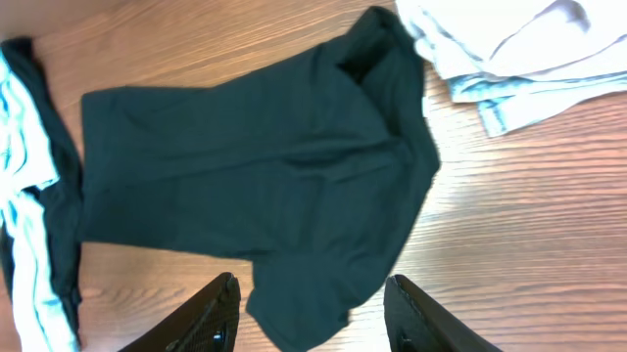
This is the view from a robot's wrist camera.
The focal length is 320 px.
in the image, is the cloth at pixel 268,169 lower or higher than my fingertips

Higher

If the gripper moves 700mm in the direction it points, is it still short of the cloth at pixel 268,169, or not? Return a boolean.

False

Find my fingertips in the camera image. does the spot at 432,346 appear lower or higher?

Lower

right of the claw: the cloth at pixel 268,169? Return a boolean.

False

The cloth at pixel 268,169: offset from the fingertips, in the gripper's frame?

Left 65mm, then down 120mm, then forward 365mm

